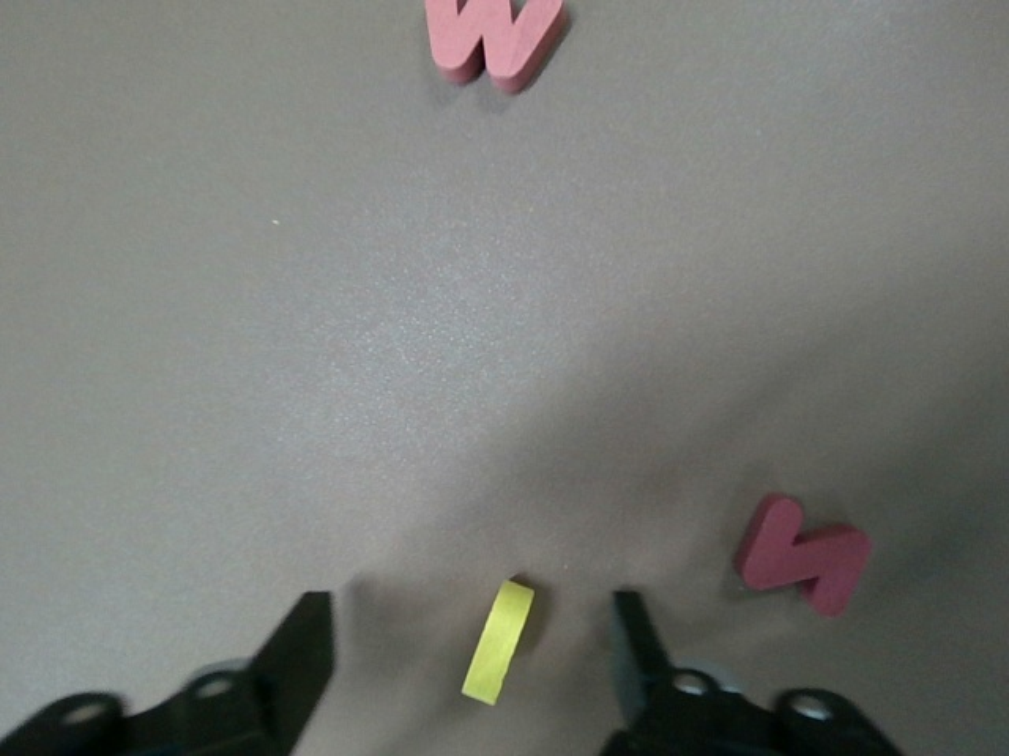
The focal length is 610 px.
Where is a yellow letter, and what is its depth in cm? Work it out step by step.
Location: (498, 643)
Edges: (476, 700), (520, 584)
Span in pixels = sqrt((520 - 476)^2 + (700 - 584)^2) = 124 px
Real span: about 2.8 cm
Distance = focal length * real span / span in pixels = 610 * 2.8 / 124 = 13.8 cm
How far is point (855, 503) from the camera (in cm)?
14.6
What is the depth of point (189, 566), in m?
0.17
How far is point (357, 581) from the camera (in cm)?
16.3
